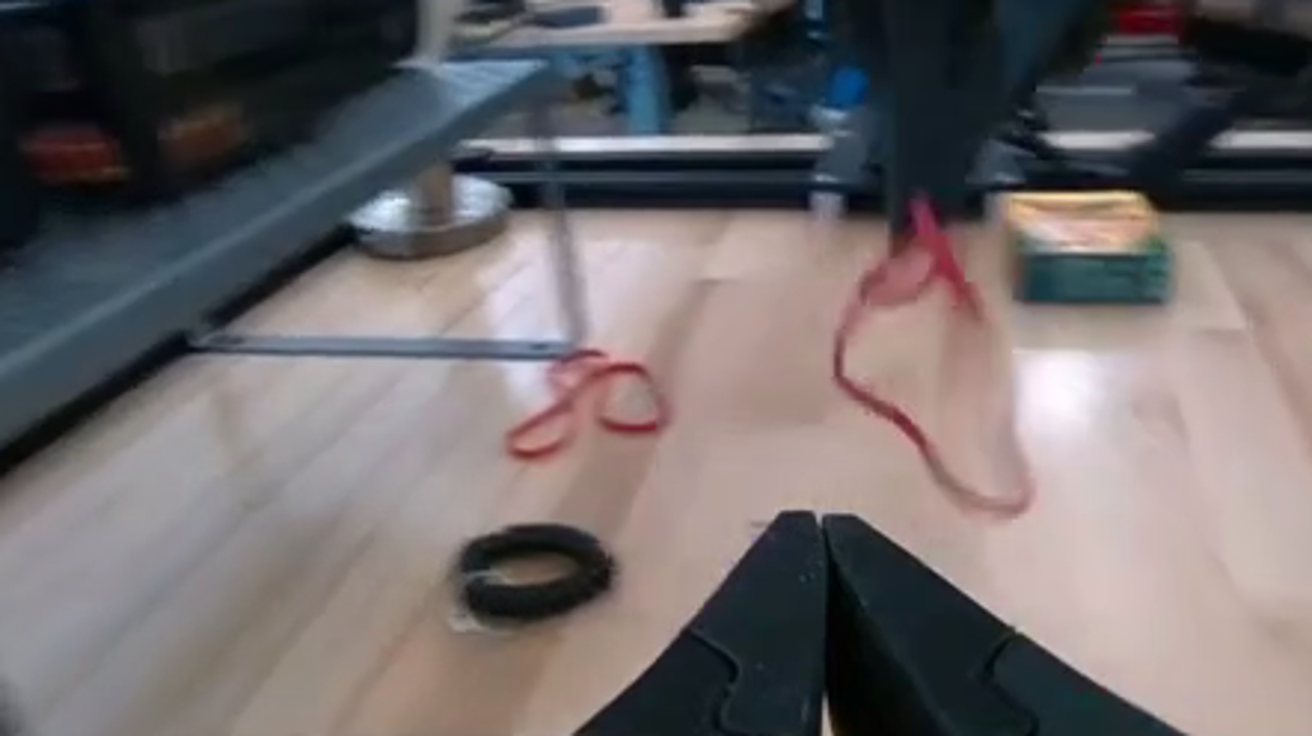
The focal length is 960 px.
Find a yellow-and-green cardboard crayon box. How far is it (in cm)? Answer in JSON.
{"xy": [1087, 241], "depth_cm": 48.0}
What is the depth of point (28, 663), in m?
0.303
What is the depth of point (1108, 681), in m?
0.267
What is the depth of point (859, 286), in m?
0.520
